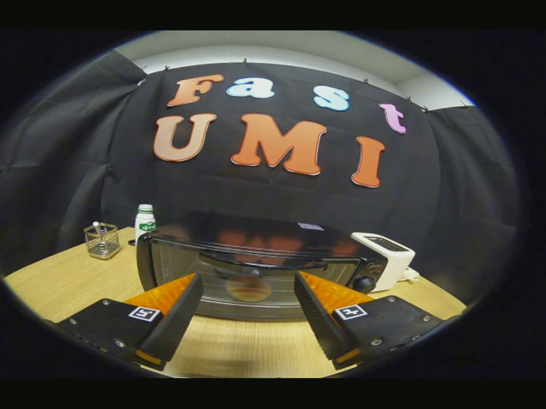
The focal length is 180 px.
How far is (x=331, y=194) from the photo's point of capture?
0.788 meters

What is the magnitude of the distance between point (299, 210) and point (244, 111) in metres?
0.569

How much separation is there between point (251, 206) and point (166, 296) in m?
0.686

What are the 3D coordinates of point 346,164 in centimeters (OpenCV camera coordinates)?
(34.1, -21.0, 77.9)

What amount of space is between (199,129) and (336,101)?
0.699 metres

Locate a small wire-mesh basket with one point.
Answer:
[102, 241]

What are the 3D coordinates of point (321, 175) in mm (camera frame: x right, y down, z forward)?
(216, -147, 778)

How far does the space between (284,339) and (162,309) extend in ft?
0.780

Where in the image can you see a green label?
(148, 226)

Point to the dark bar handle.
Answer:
(261,262)

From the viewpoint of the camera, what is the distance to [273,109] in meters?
0.732

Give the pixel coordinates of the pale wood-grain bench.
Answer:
(62, 284)

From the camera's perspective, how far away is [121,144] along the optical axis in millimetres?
678

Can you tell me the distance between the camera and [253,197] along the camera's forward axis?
77.1 cm

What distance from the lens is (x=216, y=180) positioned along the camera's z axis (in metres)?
0.754

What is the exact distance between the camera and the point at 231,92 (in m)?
0.705

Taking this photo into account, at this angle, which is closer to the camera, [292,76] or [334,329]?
[334,329]

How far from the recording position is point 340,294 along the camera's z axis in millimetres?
105

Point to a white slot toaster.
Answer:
(389, 257)

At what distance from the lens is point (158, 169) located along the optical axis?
0.733m

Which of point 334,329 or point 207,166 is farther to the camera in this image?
point 207,166
